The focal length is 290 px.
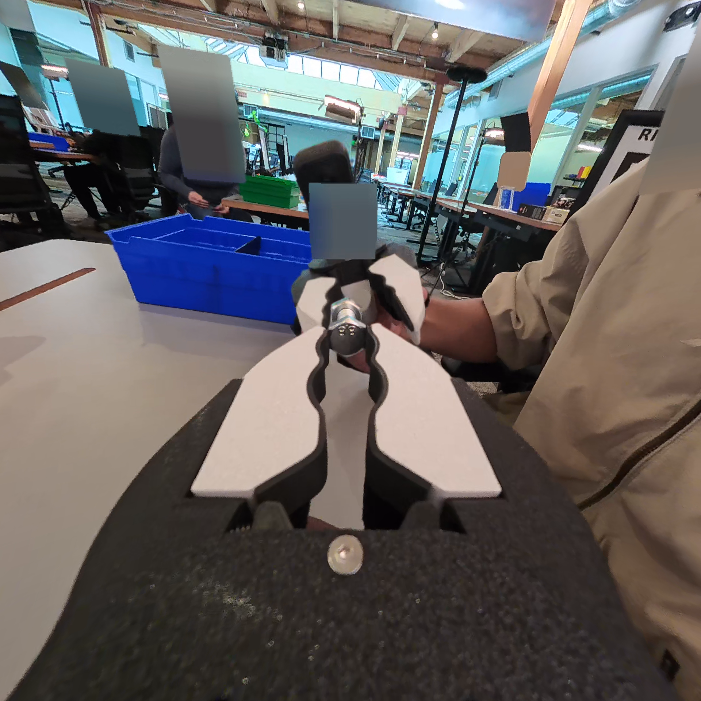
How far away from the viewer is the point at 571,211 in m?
0.731

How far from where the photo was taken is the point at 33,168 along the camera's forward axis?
2.042 m

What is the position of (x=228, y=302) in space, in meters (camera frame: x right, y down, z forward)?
(-0.181, -0.071, 0.437)

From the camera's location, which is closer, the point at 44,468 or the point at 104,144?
the point at 44,468

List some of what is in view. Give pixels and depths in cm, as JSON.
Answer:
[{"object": "grey tabletop", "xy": [95, 360], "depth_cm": 32.3}, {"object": "bolt", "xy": [346, 325], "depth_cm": 12.8}, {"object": "blue bin", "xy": [212, 265], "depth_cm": 40.0}]

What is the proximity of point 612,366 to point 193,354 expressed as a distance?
460 millimetres

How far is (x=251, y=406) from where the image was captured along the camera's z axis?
0.273 feet

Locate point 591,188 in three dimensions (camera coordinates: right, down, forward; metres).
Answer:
(0.570, -0.383, 0.696)

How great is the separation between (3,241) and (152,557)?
339.4cm

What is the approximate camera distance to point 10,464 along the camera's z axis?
0.215 metres

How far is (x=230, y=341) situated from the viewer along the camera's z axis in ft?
1.295

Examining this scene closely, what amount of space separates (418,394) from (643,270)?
34.3 cm

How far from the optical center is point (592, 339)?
1.046 ft

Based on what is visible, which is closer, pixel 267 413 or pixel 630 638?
pixel 630 638

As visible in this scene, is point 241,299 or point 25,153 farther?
point 25,153

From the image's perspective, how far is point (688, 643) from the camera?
198 millimetres

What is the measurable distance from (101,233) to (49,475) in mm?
3932

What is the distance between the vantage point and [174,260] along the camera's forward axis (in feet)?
1.310
